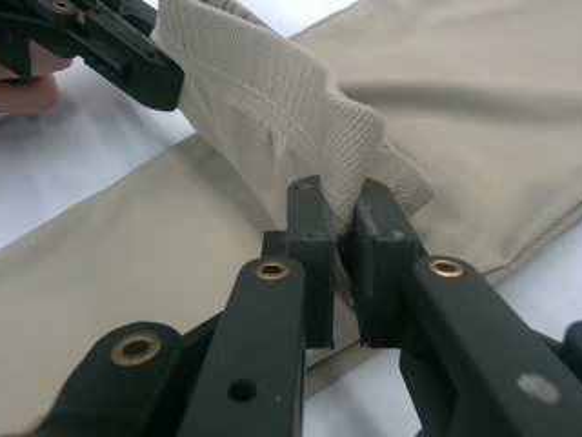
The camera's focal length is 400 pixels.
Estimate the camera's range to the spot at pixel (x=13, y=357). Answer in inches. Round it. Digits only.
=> 6
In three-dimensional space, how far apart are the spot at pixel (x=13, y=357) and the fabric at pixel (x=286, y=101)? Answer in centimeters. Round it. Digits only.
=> 14
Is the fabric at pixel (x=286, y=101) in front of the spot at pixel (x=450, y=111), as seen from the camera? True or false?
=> true
